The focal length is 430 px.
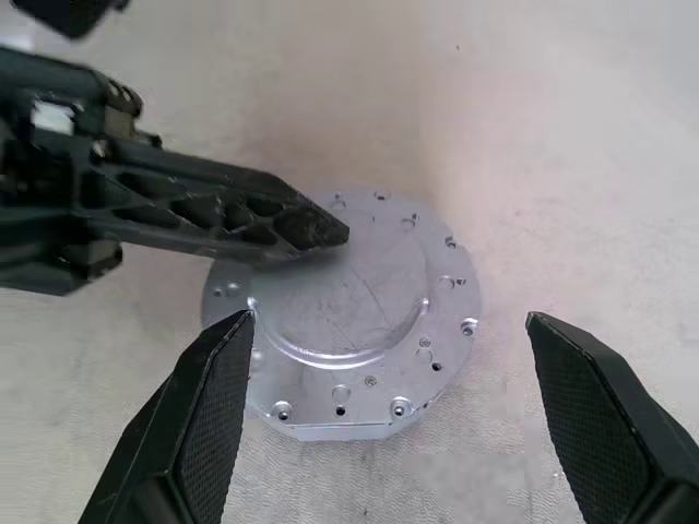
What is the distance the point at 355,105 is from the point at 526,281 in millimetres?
132

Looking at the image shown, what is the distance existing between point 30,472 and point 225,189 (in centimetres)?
11.7

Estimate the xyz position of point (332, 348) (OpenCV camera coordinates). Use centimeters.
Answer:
(-0.3, 2.6, 12.6)

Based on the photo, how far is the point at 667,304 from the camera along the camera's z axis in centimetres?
16.6

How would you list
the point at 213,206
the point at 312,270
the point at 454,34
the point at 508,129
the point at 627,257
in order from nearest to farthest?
the point at 213,206 < the point at 312,270 < the point at 627,257 < the point at 508,129 < the point at 454,34

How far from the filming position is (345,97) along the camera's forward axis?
0.241 m

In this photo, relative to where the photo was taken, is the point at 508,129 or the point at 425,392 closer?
the point at 425,392

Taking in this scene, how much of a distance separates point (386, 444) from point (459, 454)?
23 millimetres

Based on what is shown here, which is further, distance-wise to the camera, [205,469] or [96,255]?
[96,255]

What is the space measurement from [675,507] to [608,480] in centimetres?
1.0

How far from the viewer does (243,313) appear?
0.098 m

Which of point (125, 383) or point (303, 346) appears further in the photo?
point (125, 383)

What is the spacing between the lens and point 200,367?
0.075 metres

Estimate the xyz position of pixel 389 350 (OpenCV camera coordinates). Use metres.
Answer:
(0.014, 0.027, 0.130)

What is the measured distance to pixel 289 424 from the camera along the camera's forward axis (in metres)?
0.119

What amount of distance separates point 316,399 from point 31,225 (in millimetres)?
84

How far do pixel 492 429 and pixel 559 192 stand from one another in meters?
0.118

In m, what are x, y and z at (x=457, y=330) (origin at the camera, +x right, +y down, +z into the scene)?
(0.035, 0.021, 0.134)

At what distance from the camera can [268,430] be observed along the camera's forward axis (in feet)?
0.465

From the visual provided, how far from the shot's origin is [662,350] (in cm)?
15.5

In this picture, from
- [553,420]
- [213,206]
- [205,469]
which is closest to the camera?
[205,469]

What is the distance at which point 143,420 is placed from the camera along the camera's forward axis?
0.066m

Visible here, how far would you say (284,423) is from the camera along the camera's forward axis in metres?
0.120
